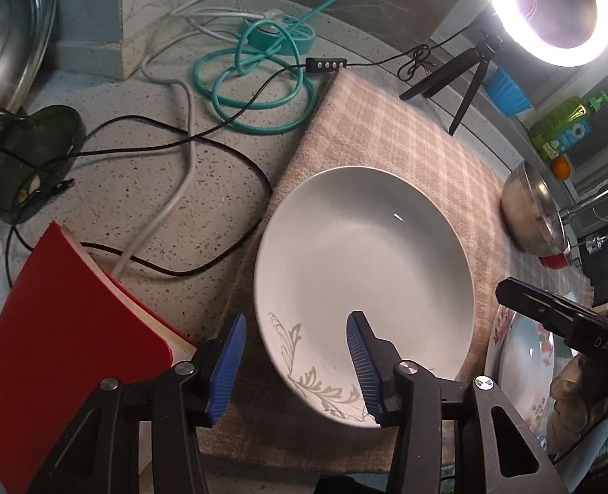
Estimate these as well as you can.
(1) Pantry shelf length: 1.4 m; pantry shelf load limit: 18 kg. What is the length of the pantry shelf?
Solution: 1.4 m
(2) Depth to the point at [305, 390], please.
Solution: About 12.7 cm.
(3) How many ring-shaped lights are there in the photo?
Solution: There is one ring-shaped light.
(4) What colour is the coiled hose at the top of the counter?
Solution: The coiled hose is teal green.
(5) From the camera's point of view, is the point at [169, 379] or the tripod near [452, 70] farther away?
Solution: The tripod near [452, 70].
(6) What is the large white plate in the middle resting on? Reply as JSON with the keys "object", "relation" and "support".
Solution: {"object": "large white plate", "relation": "on", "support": "checked cloth"}
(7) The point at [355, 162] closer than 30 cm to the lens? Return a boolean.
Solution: True
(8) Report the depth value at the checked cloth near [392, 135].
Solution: About 26.1 cm.
